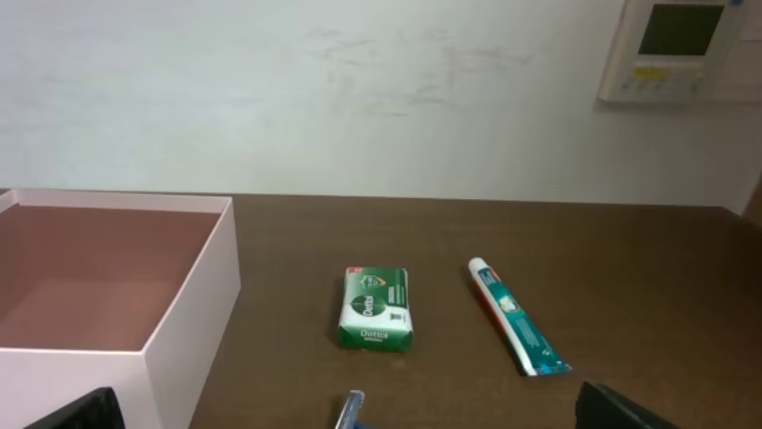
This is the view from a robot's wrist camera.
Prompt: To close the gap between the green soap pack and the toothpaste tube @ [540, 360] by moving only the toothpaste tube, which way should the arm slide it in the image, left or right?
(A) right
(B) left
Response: B

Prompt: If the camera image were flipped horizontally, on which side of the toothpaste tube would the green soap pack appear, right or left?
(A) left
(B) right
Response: B

